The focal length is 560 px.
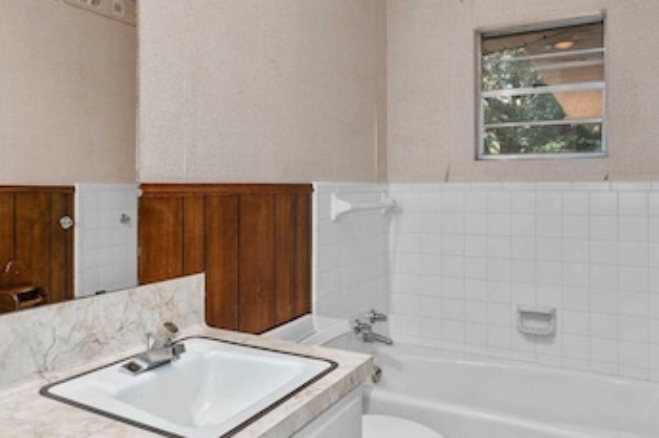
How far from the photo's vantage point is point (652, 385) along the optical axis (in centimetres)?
271

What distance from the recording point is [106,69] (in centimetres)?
136

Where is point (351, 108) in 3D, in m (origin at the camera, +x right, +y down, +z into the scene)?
(0.10, -0.56, 2.78)

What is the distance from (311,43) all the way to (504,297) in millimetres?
1635

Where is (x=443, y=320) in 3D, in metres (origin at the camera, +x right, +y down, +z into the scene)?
(0.59, 0.54, 3.15)

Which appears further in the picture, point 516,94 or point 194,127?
point 516,94

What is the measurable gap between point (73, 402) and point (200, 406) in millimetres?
386

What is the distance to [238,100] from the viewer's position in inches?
74.8

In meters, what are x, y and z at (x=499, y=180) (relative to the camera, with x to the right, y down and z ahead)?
(0.86, -0.21, 3.02)

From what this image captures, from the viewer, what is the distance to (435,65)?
3092mm

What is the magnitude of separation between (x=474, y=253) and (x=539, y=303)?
1.26 ft

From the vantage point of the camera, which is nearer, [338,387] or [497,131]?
[338,387]

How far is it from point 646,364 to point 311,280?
162cm

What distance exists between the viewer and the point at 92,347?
1.33m

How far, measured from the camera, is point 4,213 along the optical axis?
44.6 inches

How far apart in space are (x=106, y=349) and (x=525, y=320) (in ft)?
7.33

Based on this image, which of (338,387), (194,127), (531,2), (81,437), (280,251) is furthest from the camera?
(531,2)

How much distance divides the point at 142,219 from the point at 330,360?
2.07 feet

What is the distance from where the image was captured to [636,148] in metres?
2.79

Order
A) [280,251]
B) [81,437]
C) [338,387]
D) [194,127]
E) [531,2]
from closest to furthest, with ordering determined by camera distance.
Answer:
[81,437], [338,387], [194,127], [280,251], [531,2]

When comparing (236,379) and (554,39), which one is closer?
(236,379)

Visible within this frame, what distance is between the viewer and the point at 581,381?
280 cm

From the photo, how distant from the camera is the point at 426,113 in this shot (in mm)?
3119
